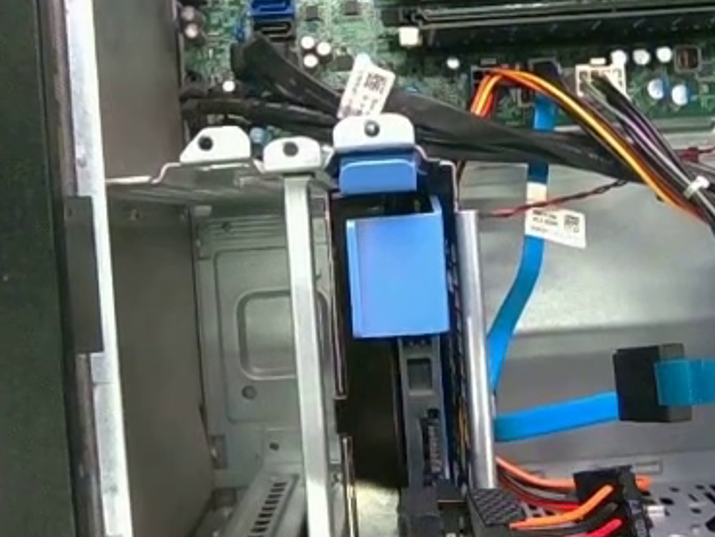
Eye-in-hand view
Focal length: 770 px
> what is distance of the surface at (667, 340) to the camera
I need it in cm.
Depth: 32.2 cm.
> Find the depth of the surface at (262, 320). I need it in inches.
Looks like 12.7 in.
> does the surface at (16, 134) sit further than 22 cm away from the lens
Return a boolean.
false
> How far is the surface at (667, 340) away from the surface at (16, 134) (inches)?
Straight line: 10.5 in.
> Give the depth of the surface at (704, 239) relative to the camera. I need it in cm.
I'd estimate 31.8 cm.
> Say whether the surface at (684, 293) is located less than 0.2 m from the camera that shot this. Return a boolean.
false
